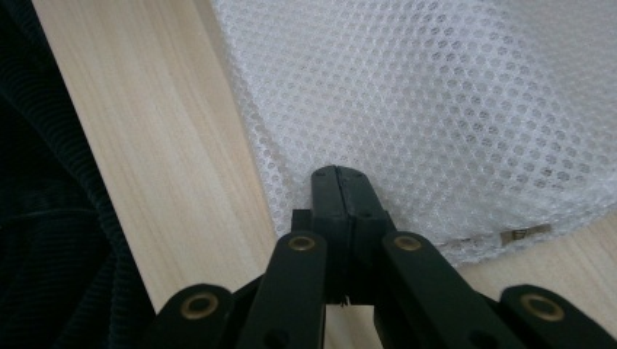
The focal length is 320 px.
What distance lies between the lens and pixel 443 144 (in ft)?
0.31

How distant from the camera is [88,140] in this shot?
0.14 metres

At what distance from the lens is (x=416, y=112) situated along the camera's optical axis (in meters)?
0.10

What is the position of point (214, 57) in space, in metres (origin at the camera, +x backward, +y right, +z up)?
(-0.132, -0.039, 0.049)

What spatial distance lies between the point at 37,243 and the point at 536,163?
20.5 centimetres

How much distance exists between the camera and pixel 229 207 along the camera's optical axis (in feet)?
0.40

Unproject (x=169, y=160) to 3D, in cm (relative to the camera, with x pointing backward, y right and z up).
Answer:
(-12.7, -5.6, 0.5)

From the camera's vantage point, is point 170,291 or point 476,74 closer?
point 476,74

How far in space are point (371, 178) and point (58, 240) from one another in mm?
150

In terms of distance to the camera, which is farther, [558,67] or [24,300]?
[24,300]

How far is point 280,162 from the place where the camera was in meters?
0.10

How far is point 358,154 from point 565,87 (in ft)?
0.25

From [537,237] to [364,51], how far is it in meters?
0.08

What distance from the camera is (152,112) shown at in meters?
0.13

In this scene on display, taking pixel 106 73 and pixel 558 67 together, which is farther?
pixel 106 73

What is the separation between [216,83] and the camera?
130 mm

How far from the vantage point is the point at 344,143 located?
4.02 inches

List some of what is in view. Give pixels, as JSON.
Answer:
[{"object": "flat mesh", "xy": [437, 109]}]
